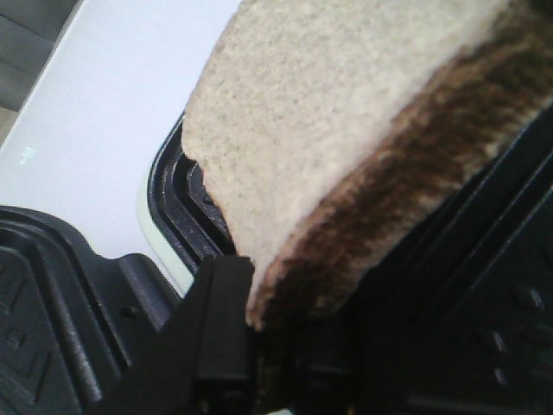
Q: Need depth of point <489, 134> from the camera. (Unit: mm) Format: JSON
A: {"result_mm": 65}
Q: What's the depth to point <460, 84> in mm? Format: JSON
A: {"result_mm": 62}
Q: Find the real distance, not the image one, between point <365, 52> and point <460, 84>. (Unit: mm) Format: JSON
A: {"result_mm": 23}
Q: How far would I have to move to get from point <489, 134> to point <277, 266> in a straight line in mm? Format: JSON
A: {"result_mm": 42}
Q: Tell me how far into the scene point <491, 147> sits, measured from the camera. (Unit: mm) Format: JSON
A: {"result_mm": 66}
